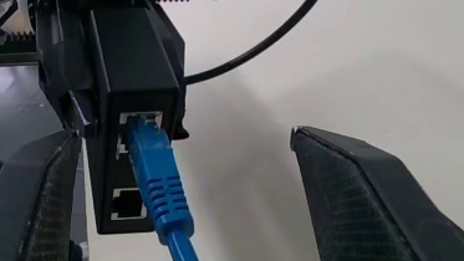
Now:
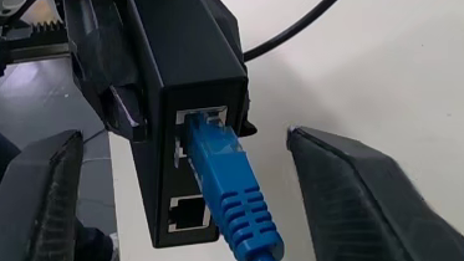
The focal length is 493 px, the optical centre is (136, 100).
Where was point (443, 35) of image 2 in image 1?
[380, 65]
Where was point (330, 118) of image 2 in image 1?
[280, 134]
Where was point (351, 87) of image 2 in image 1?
[300, 107]
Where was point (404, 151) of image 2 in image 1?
hidden
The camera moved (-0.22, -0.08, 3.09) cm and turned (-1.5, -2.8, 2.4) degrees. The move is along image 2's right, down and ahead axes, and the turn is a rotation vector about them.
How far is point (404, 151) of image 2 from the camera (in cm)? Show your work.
Match in image 1: hidden, so can't triangulate
Depth ~ 23.0 cm
